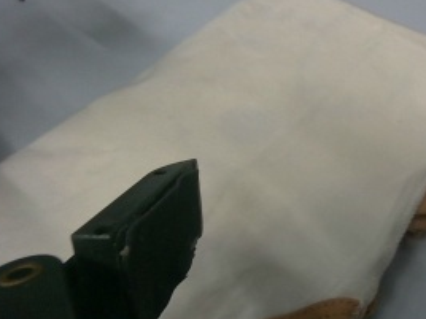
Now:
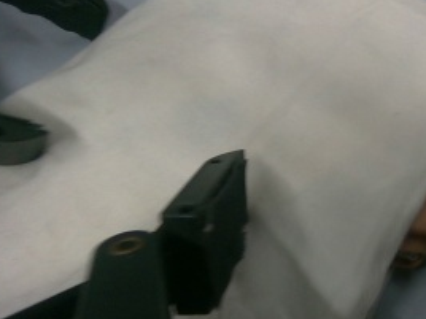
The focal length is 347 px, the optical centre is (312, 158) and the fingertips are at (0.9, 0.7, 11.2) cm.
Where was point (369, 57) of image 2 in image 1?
[377, 78]
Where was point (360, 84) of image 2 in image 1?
[370, 99]
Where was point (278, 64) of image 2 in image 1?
[304, 83]
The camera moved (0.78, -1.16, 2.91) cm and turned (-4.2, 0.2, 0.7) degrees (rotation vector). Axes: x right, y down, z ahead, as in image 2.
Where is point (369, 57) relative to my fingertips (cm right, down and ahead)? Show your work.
Match in image 1: (377, 78)
Lens distortion: small
Corrected for the turn = (377, 78) rotated by (4.2, -0.2, -0.7) degrees = (376, 50)
Shift in x = 376 − 369 = 7 px, too small to triangulate
Depth ≈ 12.0 cm
Right of the camera = (x − centre x) × depth / focal length = (369 − 312) × 12.0 / 347 = 2.0 cm
Down from the camera = (y − centre y) × depth / focal length = (57 − 158) × 12.0 / 347 = -3.5 cm
Offset = (right, down, depth) − fingertips = (2.0, -3.5, 12.0) − (0.9, 0.7, 11.2) = (1.1, -4.2, 0.8) cm
If I closed now, would that point be between the fingertips? no
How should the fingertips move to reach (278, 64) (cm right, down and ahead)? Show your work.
Match in image 1: (304, 83)
Lens distortion: small
Corrected for the turn = (304, 83) rotated by (4.2, -0.2, -0.7) degrees = (302, 56)
Shift in x = 302 − 278 = 24 px
Pixels from centre = 302 − 312 = -10 px
Depth = (focal length × move right − pixels from centre × move ahead) / shift = (347 × 0.78 − (-10) × 2.91) / 24 = (270.66 − (-29.1)) / 24 = 299.76 / 24 = 12.5 cm
Right of the camera = (x − centre x) × depth / focal length = (278 − 312) × 12.5 / 347 = -1.2 cm
Down from the camera = (y − centre y) × depth / focal length = (64 − 158) × 12.5 / 347 = -3.4 cm
Offset = (right, down, depth) − fingertips = (-1.2, -3.4, 12.5) − (0.9, 0.7, 11.2) = (-2.1, -4.1, 1.3) cm
If I closed now, would that point be between the fingertips? no
